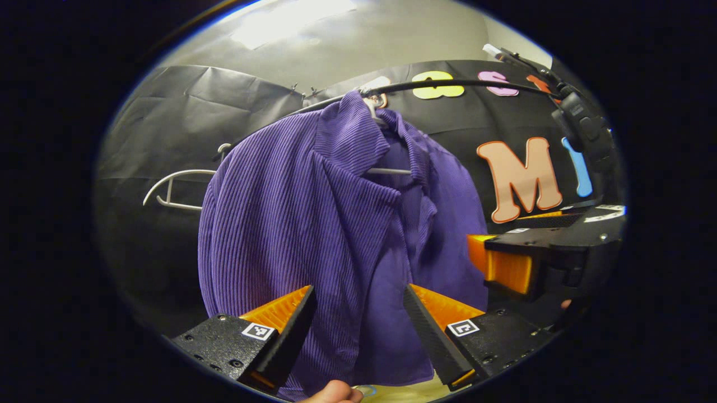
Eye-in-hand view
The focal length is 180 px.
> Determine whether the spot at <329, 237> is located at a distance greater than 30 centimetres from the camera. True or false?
false
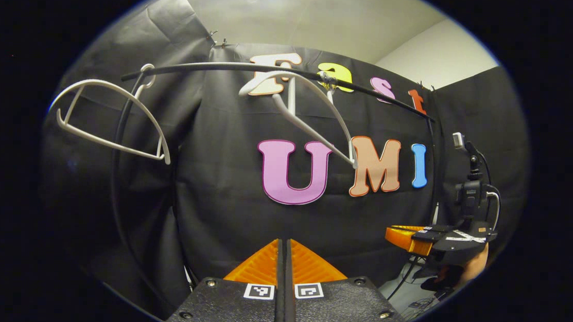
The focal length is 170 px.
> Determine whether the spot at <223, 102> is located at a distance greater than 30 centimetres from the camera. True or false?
true
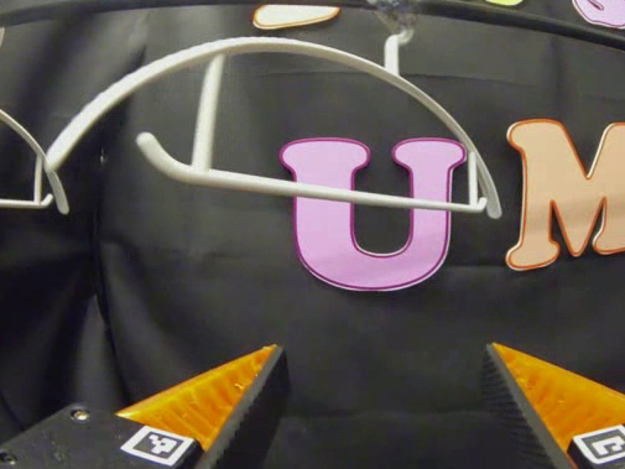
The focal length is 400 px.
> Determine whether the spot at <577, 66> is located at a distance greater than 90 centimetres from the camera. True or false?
false
